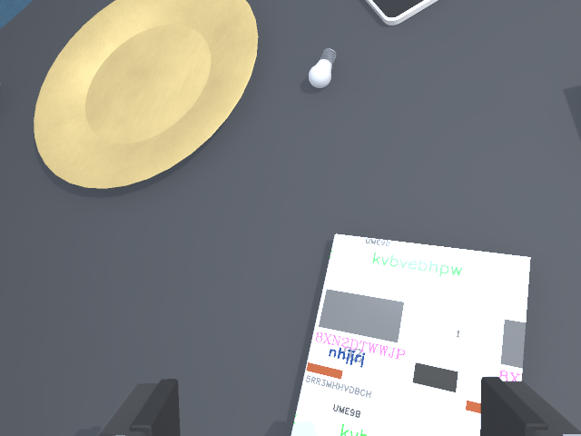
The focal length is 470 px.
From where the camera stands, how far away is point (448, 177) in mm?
333

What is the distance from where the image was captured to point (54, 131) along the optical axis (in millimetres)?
470

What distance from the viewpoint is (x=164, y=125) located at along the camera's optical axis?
43.6 centimetres

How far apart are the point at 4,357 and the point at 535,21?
20.09 inches

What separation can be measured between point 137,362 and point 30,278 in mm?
149

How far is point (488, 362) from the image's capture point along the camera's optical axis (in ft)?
0.885

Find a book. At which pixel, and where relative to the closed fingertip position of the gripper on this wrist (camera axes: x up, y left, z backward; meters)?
[410, 339], offset (-0.012, -0.061, -0.134)

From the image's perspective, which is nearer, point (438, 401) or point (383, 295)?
point (438, 401)

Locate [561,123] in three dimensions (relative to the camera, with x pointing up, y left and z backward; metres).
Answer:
(0.064, -0.185, -0.323)

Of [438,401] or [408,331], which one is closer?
[438,401]

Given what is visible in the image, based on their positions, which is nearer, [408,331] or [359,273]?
[408,331]

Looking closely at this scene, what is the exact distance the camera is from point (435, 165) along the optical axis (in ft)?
1.115

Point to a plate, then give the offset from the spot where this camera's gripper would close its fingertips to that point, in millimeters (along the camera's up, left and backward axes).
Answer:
(142, 88), offset (193, 161, -313)

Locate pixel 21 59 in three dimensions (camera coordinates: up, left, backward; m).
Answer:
(0.194, 0.329, -0.563)

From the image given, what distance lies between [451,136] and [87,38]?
0.408 meters

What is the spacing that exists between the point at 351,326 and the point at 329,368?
30mm

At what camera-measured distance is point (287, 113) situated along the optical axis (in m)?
0.401

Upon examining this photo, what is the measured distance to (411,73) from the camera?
37.7cm

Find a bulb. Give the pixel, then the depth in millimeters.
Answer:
[322, 69], 384 millimeters

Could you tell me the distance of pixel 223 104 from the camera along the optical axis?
1.341ft
